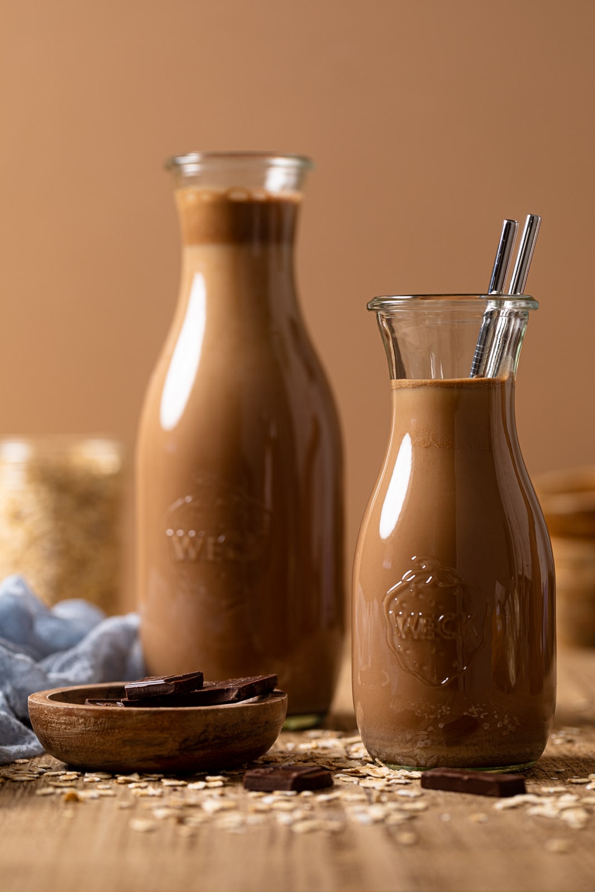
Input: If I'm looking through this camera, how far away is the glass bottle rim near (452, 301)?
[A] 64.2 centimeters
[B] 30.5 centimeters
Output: [A] 64.2 centimeters
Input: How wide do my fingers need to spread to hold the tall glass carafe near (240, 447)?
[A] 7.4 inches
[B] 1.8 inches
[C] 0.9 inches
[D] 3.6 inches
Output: [D] 3.6 inches
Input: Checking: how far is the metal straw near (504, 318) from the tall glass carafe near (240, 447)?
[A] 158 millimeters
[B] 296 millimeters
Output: [A] 158 millimeters
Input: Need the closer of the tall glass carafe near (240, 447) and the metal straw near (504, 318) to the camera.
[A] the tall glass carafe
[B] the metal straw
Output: [B] the metal straw
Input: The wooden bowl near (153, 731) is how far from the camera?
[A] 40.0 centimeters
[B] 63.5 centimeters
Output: [B] 63.5 centimeters
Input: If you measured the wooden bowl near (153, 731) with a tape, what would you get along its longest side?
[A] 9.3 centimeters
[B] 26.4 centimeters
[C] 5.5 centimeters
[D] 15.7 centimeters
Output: [A] 9.3 centimeters
